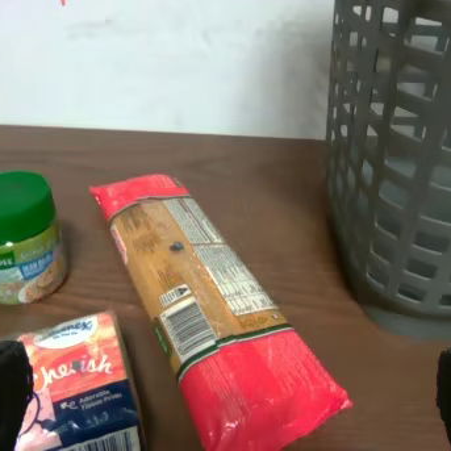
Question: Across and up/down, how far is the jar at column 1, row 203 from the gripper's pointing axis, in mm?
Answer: left: 159 millimetres, then down: 48 millimetres

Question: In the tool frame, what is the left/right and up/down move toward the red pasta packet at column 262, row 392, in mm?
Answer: right: 16 millimetres, then down: 122 millimetres

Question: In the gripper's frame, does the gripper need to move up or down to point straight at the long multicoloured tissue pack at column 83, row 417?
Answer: down

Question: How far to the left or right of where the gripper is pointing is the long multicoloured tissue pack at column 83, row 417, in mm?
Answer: left: 70 millimetres

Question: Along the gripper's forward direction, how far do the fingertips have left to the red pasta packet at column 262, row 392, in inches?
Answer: about 3.9 inches

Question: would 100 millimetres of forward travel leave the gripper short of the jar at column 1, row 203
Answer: yes

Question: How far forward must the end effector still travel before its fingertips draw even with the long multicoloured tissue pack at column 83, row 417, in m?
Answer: about 0.067 metres

